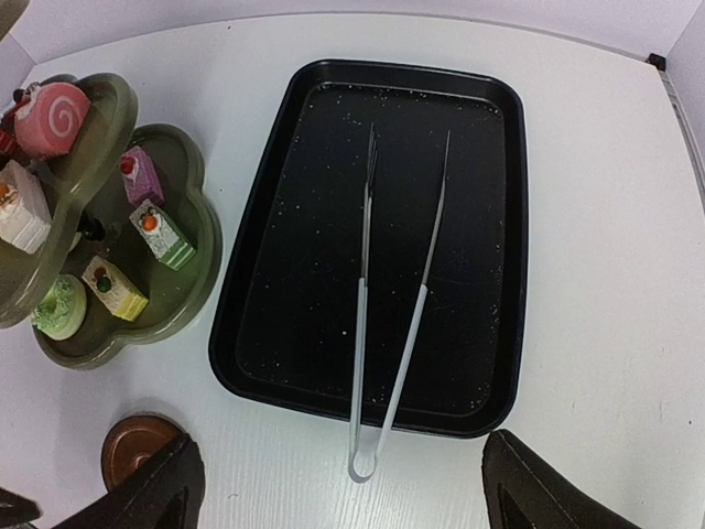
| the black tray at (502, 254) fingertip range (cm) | 26 |
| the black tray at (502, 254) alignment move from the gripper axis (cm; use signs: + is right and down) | [14, 4] |
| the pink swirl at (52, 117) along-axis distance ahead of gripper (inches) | 7 |
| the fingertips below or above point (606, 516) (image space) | above |
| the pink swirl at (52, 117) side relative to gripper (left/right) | left |
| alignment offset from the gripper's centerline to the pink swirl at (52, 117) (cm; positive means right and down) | [-21, -9] |
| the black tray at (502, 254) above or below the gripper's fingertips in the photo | above |
